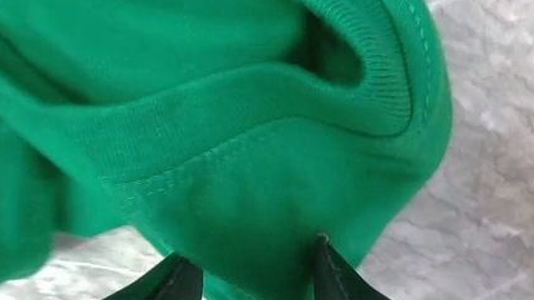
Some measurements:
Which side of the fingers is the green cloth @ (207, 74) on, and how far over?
1.3 cm left
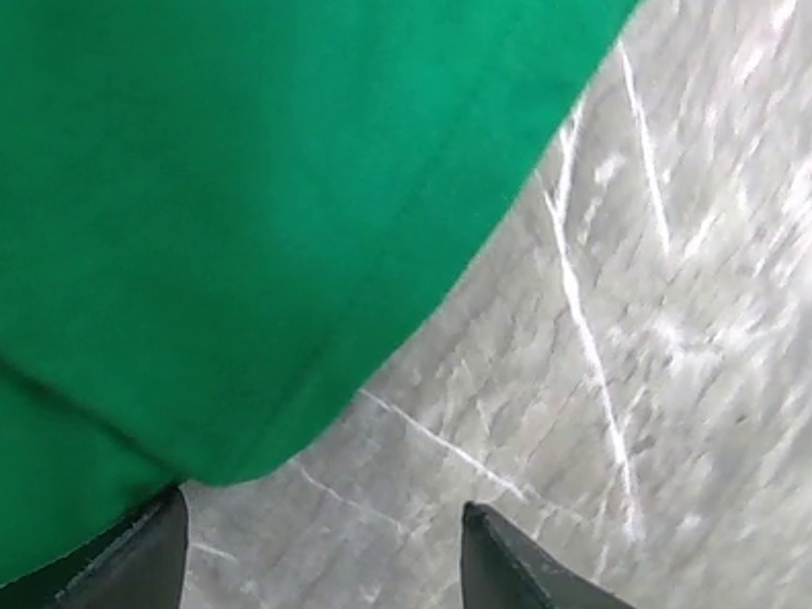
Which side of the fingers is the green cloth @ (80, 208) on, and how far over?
3.4 cm left
